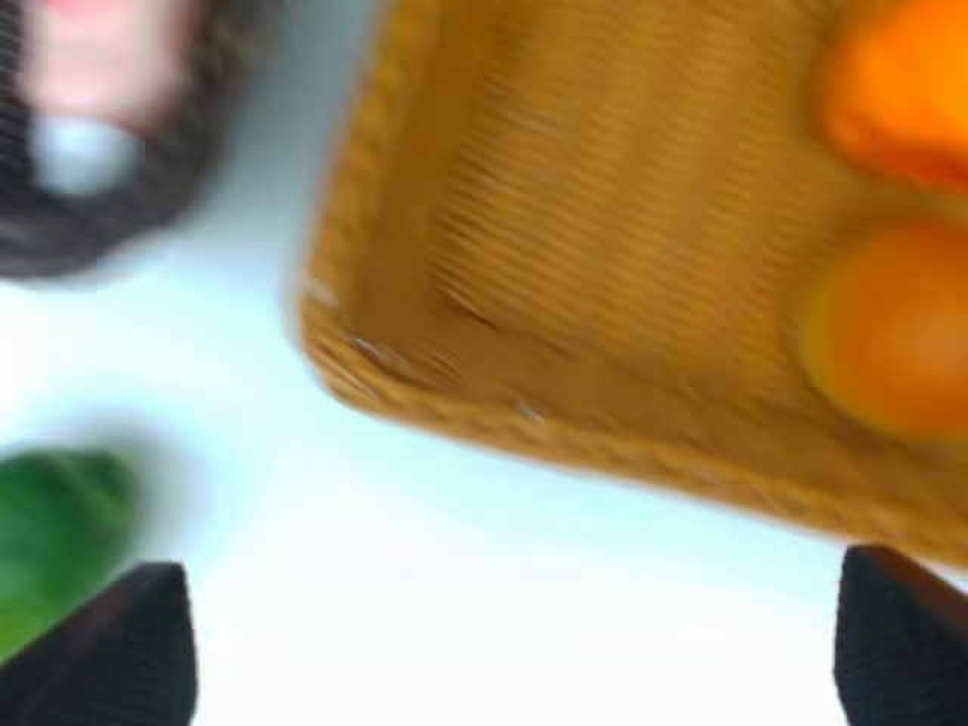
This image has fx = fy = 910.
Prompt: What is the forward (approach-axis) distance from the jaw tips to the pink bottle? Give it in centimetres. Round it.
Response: 19

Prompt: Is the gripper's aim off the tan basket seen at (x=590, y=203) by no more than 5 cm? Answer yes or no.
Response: yes

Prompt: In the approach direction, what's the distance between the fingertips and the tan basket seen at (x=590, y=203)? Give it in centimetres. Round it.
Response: 23

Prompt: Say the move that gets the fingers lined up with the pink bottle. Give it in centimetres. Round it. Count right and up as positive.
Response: -12, 5

